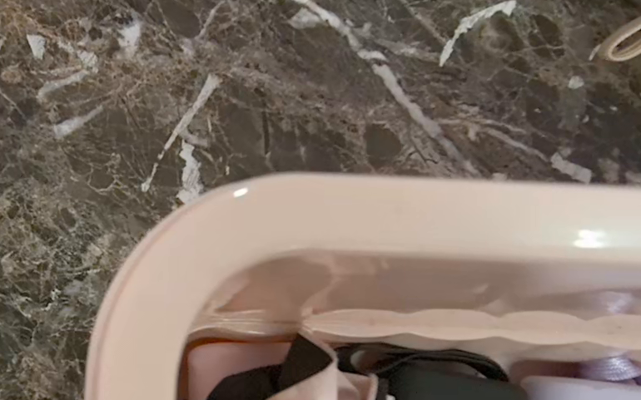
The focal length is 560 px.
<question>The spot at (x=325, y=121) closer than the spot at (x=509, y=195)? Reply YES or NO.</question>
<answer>NO.</answer>
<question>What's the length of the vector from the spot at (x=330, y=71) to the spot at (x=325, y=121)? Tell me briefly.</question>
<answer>Approximately 2.0 centimetres.</answer>
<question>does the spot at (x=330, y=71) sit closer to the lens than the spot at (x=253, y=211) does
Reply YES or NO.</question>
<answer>NO.</answer>
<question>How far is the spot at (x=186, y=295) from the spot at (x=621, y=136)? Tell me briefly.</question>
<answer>Somewhere around 25.9 centimetres.</answer>
